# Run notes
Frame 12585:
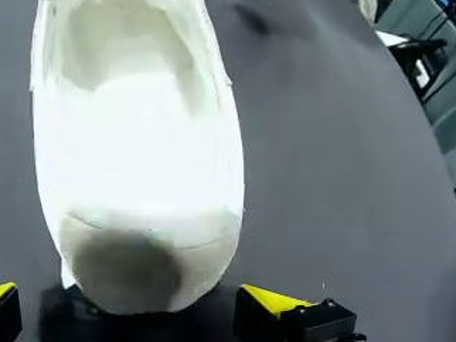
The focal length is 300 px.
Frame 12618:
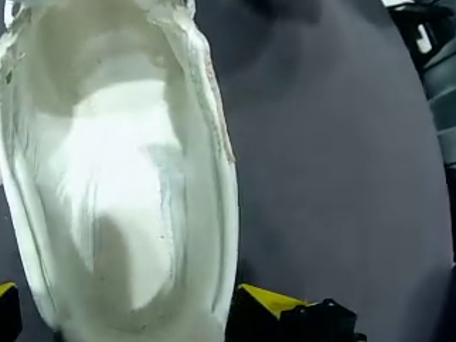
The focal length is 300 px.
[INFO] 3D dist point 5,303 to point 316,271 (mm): 210
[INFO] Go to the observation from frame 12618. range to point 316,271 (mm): 220
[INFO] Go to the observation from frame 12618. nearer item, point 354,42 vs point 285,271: point 285,271
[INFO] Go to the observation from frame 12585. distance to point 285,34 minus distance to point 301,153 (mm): 58
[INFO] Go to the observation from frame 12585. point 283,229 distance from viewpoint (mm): 208
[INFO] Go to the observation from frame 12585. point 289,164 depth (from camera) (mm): 230
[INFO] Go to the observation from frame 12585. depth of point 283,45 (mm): 286
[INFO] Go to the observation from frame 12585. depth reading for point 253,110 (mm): 239
